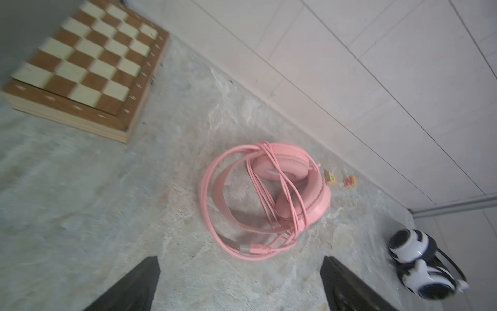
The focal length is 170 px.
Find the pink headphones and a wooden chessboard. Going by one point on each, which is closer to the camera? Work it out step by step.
Pink headphones: pixel (277, 161), depth: about 28.3 cm
Wooden chessboard: pixel (81, 83), depth: about 22.8 cm
Depths: 22.8 < 28.3
Closer: wooden chessboard
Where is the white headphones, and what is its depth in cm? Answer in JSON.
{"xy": [427, 277], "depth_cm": 42.3}
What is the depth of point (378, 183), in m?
0.67
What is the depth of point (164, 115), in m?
0.31
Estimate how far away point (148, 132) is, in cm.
28.0
